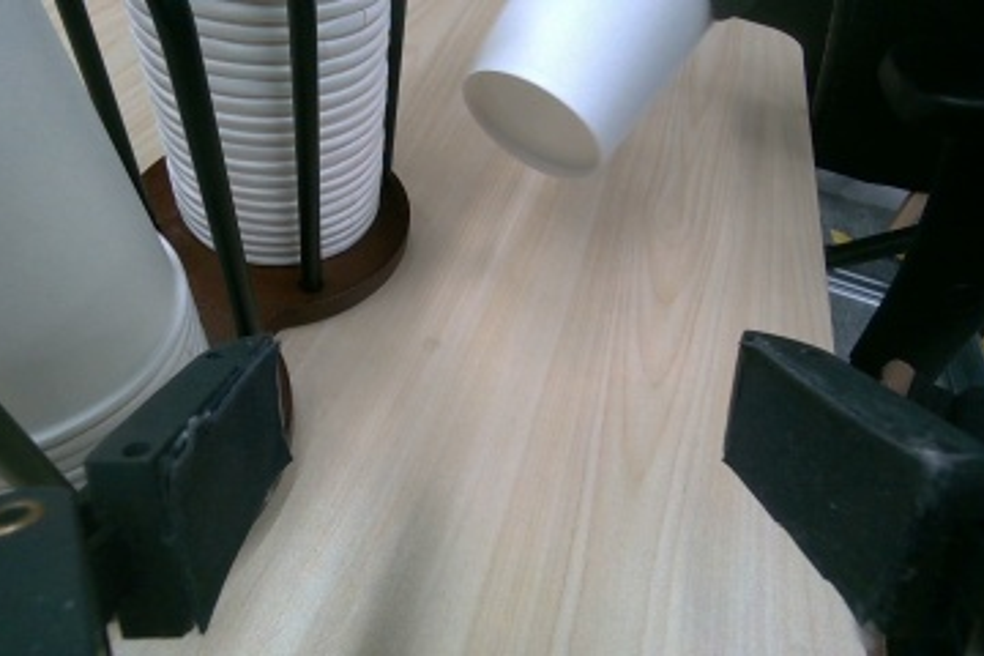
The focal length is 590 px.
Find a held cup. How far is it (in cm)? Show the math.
Position in the image: (586, 69)
Edges: (463, 87), (660, 87)
Size in pixels = 660 - 463 = 197 px
True size: about 6.3 cm
Distance from the camera = focal length * true size / size in pixels = 590 * 6.3 / 197 = 18.9 cm
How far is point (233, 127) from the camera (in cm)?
16.6
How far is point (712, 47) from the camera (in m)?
0.419
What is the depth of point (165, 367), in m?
0.135
